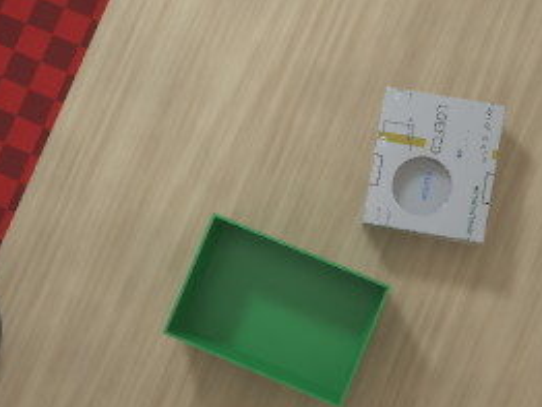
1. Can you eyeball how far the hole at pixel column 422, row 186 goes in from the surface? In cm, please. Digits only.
1.1
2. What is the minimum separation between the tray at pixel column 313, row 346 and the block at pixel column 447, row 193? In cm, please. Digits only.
3.2
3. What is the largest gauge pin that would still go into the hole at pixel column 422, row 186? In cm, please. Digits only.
4.1
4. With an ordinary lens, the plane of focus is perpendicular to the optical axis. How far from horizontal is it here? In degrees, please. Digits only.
9
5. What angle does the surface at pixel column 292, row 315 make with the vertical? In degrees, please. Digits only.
90
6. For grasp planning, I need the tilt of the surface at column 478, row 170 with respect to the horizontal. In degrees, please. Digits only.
0
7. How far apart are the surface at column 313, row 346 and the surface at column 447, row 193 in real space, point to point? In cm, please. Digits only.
14.3
